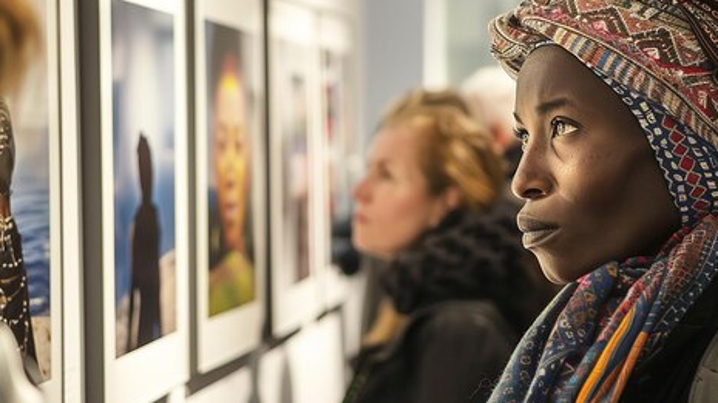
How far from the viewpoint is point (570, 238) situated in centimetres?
206

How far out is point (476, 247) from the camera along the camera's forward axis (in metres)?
3.43

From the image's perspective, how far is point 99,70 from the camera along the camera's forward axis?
2509 millimetres

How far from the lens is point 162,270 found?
2.99m

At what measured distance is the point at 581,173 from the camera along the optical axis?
2.03 meters

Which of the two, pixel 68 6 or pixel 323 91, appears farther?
pixel 323 91

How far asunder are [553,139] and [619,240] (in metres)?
0.18

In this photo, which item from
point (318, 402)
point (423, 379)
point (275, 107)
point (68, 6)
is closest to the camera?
point (68, 6)

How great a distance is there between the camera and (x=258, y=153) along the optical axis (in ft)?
12.9

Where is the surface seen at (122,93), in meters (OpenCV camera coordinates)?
(-0.46, -0.21, 2.67)

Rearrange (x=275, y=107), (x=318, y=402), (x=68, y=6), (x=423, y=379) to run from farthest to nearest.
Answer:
(x=318, y=402)
(x=275, y=107)
(x=423, y=379)
(x=68, y=6)

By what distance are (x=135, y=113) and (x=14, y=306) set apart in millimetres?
745

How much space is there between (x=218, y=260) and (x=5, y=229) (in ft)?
4.67

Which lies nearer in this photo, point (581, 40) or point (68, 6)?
point (581, 40)

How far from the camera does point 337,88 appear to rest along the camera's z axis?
17.4ft

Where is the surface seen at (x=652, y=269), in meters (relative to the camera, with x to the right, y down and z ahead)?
(0.42, 0.10, 1.99)

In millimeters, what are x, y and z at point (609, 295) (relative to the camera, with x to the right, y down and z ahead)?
(373, 140, 2054)

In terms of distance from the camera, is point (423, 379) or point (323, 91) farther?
point (323, 91)

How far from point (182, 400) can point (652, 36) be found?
1582mm

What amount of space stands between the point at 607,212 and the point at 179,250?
1351 mm

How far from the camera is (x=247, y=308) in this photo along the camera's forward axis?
149 inches

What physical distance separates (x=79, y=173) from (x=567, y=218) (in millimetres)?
927

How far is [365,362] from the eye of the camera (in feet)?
11.7
